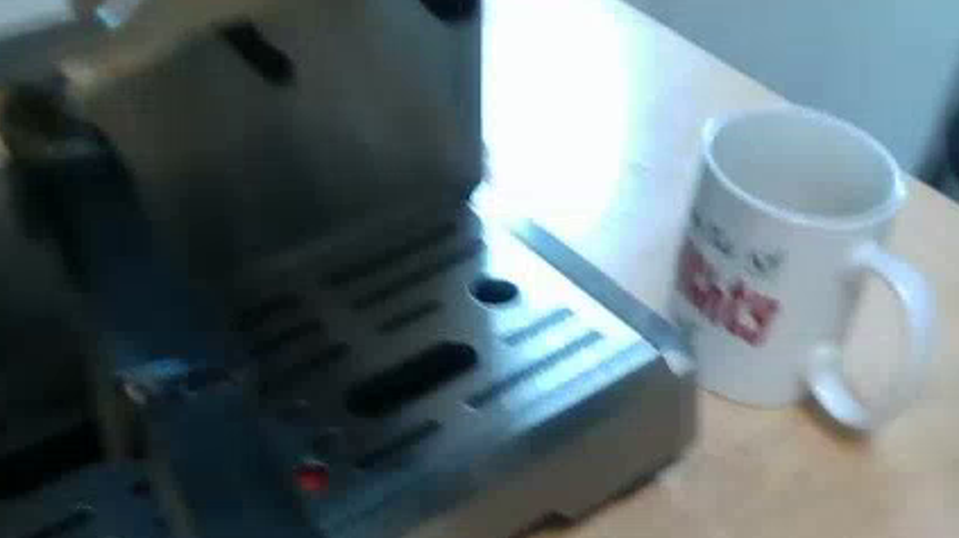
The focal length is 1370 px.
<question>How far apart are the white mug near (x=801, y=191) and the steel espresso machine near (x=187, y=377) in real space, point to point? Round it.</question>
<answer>0.39 metres</answer>
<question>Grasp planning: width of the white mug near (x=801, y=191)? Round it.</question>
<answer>0.10 metres</answer>
